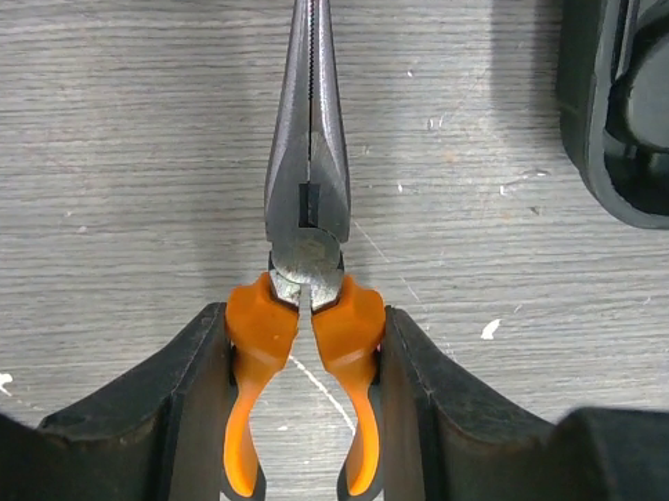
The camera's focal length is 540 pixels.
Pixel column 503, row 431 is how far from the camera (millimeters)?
Somewhere near 68 millimeters.
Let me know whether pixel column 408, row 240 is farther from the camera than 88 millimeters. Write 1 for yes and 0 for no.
1
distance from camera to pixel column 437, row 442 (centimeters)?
The depth is 6.8 centimeters.
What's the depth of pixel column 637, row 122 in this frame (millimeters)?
About 155 millimeters.
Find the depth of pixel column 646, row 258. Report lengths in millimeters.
The depth is 201 millimeters.
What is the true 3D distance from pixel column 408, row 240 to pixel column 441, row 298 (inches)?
About 1.1 inches apart.
